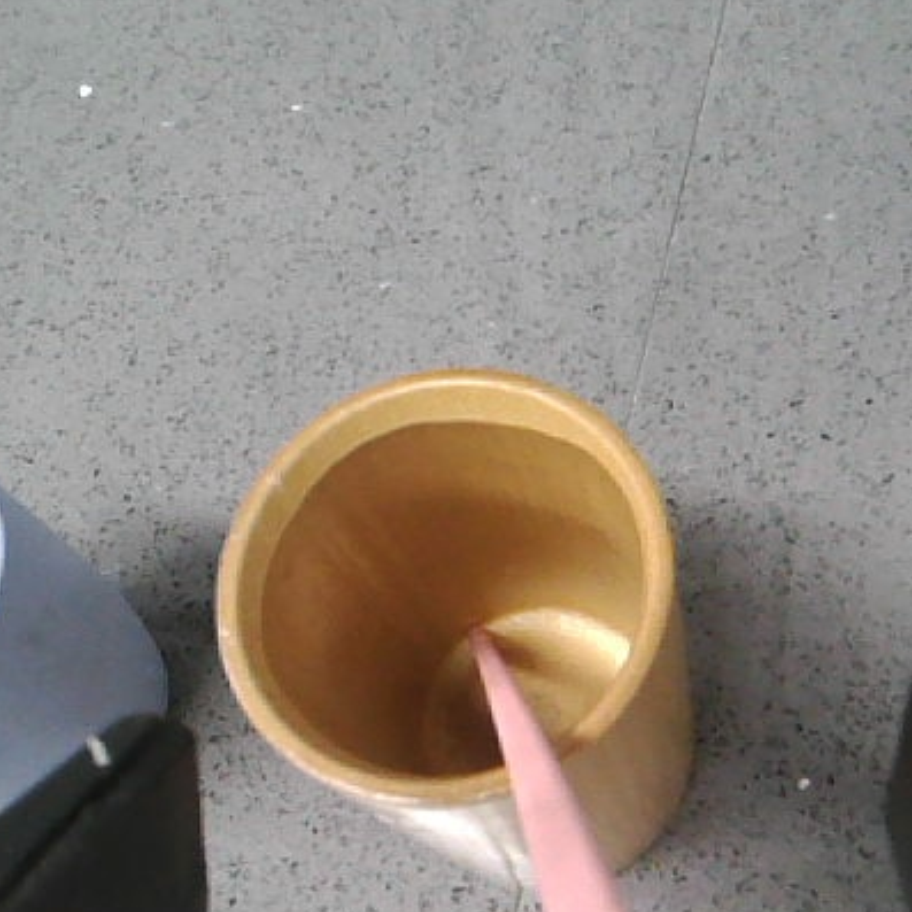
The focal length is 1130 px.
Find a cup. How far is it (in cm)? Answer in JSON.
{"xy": [456, 501], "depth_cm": 25.1}
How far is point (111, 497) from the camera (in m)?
0.376
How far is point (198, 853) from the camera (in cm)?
11.7
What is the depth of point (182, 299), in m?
0.408
